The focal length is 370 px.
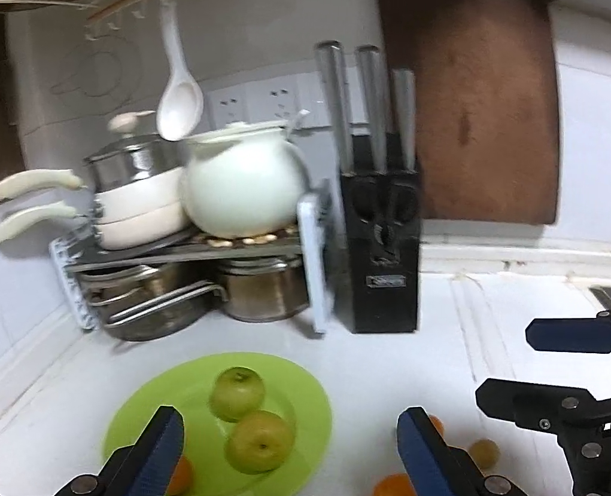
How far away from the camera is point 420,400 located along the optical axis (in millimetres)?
323

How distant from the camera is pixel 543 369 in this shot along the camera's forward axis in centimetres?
33.2

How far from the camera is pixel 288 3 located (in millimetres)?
482

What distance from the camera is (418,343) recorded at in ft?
1.35

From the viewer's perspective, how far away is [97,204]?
0.46 m

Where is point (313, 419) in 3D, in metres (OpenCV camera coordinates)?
(0.008, 0.149, 0.297)

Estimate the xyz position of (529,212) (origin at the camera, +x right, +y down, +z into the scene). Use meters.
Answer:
(0.344, -0.070, 0.495)

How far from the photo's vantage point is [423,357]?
384 millimetres

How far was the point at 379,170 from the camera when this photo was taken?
362mm

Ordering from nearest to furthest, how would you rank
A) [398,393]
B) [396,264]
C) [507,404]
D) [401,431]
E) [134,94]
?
[401,431]
[507,404]
[398,393]
[396,264]
[134,94]

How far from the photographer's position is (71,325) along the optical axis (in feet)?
1.64

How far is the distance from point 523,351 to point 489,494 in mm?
377

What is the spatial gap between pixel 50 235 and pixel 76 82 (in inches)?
9.96

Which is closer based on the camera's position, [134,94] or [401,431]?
[401,431]

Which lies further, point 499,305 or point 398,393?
point 499,305

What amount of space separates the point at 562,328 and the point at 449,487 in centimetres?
13.8

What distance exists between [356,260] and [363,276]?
0.79 inches

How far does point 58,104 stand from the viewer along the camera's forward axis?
470 mm

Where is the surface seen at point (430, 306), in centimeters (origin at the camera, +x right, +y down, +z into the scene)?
(17.3, 7.7, 48.4)

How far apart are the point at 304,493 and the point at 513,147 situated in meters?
0.52

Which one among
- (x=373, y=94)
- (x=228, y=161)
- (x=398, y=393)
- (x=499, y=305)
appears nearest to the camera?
(x=373, y=94)

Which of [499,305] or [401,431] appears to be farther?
[499,305]

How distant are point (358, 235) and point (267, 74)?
31.1 centimetres
